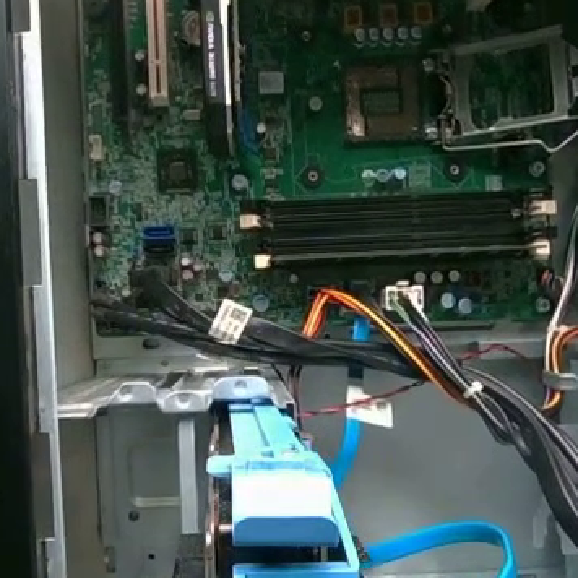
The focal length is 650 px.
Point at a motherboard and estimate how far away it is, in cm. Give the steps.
Pixel: (330, 101)
Edges: (86, 122), (577, 122)
Span in the image = 577 - 86 = 491 px
Physical span ≈ 24.8 cm
Depth = focal length · physical span / span in the image = 650 · 24.8 / 491 = 32.8 cm
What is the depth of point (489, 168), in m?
0.339
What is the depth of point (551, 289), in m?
0.335
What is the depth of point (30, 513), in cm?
18.8
